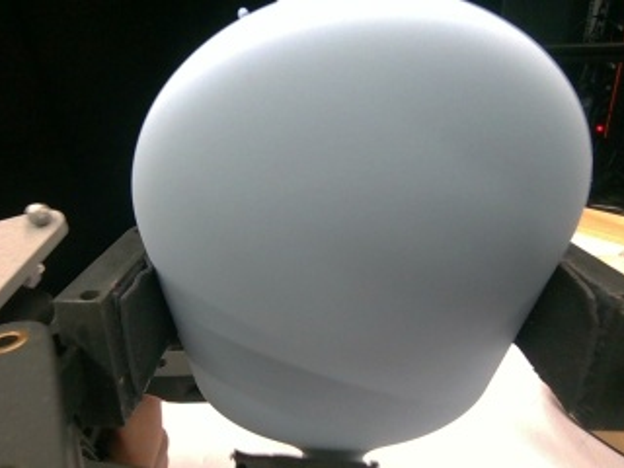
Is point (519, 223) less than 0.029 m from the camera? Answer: No.
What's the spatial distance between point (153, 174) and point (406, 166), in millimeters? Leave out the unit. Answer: 40
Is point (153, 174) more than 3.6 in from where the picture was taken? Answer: No.
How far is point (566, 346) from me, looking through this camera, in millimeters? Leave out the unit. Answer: 78
